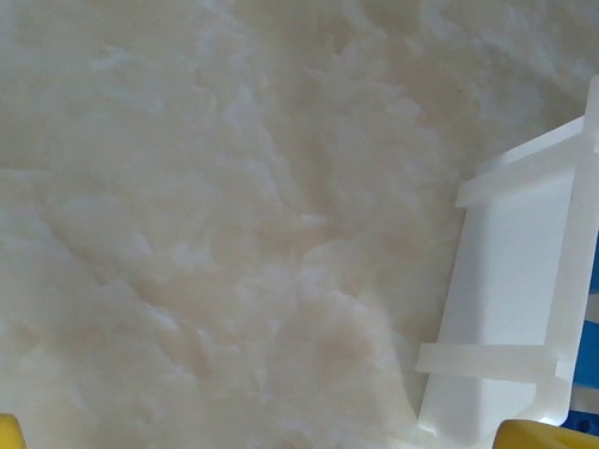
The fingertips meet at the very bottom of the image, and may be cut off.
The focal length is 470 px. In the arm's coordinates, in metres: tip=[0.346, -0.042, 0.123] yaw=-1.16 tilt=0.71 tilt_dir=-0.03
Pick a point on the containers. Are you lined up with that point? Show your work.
Containers: at (501, 290)
Spot straight below the gripper: (166, 395)
Offset right in the image ≈ 0.135 m
Offset up in the image ≈ 0.045 m
Image right, in the arm's axes = (cos(yaw), sin(yaw)) = (cos(-1.16), sin(-1.16)) = (0.399, -0.917)
Image up, in the arm's axes = (-sin(yaw), cos(yaw)) = (0.917, 0.399)
Move = offset right × image right + offset up × image up = 0.135 × (0.399, -0.917) + 0.045 × (0.917, 0.399) = (0.095, -0.106) m
New position = tip + move = (0.346, -0.042) + (0.095, -0.106) = (0.441, -0.148) m
Distance to move = √(0.095² + (-0.106)²) = 0.142 m
Lined up (within 0.02 m)? 0.142 ≥ 0.02, so no
